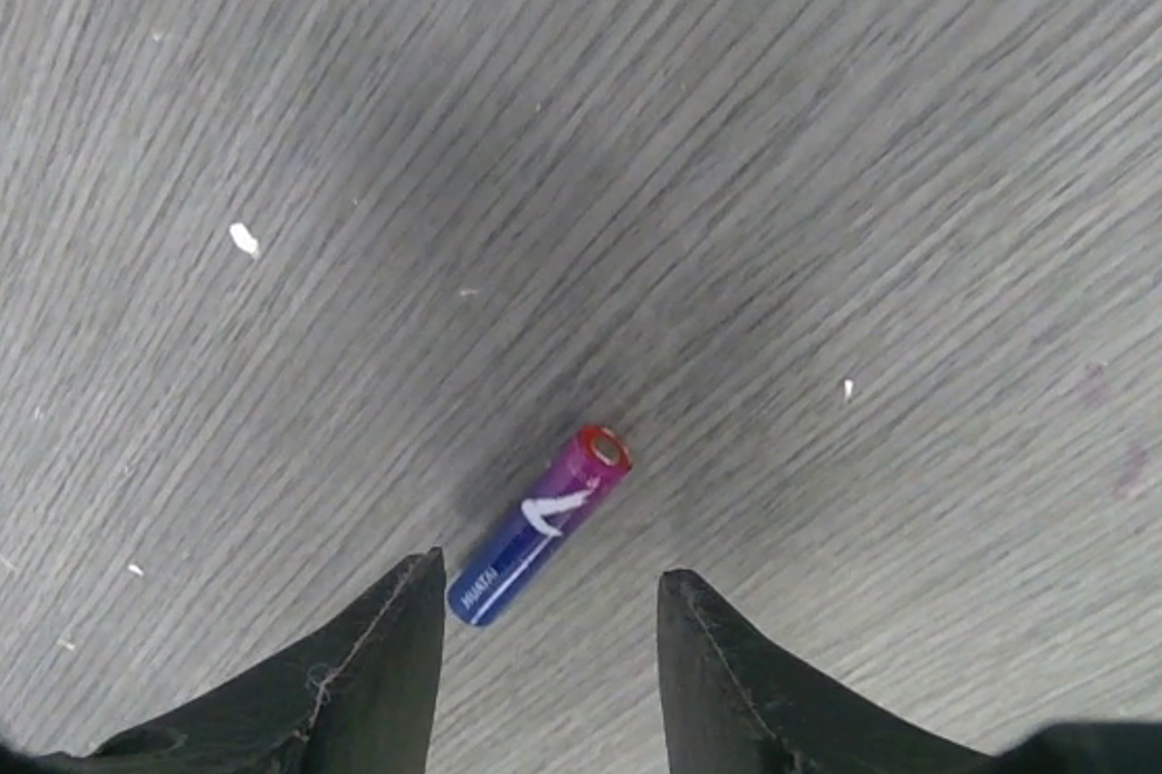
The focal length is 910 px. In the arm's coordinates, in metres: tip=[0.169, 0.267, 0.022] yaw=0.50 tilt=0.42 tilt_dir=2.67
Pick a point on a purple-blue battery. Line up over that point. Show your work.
Purple-blue battery: at (589, 468)
Where the gripper would land: (557, 566)
Gap right in the image: about 0.006 m
Gap up in the image: about 0.021 m
Image right, in the arm's axes = (cos(yaw), sin(yaw)) = (cos(0.50), sin(0.50)) = (0.878, 0.479)
Image up, in the arm's axes = (-sin(yaw), cos(yaw)) = (-0.479, 0.878)
Move = gap right * image right + gap up * image up = 0.006 * (0.878, 0.479) + 0.021 * (-0.479, 0.878) = (-0.005, 0.021) m
Goal = tip + move = (0.169, 0.267) + (-0.005, 0.021) = (0.164, 0.288) m
Distance to move = sqrt((-0.005)^2 + 0.021^2) = 0.022 m
Lined up before the move (within 0.02 m)? 0.022 >= 0.02, so no
